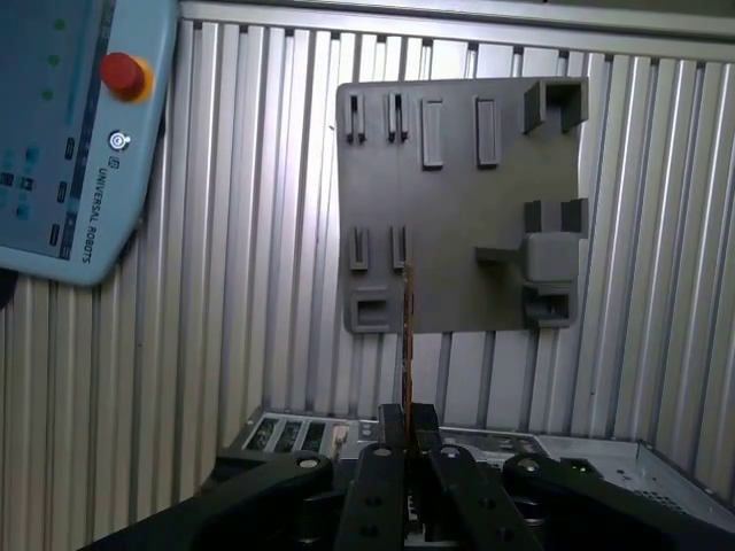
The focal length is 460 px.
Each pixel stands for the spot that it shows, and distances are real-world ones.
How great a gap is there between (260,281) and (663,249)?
0.360 meters

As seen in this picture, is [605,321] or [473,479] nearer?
[473,479]

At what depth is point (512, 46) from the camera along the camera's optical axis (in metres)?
0.388

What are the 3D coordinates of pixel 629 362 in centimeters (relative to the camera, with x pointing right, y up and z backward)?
(23.8, -7.4, -40.9)

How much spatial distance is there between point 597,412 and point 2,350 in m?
0.548

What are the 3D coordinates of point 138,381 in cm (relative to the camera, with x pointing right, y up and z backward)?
(-21.1, -9.3, -41.5)

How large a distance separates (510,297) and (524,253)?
141 mm

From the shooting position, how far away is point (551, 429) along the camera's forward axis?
41.4 cm

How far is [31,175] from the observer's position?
369 millimetres

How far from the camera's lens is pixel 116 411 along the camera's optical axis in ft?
1.370

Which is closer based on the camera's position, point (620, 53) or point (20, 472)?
point (620, 53)

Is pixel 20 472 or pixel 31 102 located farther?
pixel 20 472

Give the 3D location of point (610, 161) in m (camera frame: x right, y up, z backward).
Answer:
(0.212, 0.104, -0.395)

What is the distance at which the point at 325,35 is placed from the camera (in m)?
0.388

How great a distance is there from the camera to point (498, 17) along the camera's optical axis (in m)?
0.386

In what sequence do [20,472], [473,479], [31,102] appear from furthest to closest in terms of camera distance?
[20,472], [31,102], [473,479]

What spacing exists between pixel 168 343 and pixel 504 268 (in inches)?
12.07

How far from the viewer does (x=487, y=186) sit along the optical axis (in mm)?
390

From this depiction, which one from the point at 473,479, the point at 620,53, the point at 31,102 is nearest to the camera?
the point at 473,479

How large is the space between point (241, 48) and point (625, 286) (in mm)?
398

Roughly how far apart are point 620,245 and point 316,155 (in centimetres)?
28.1

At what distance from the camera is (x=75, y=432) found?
416 millimetres

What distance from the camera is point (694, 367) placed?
1.342 feet
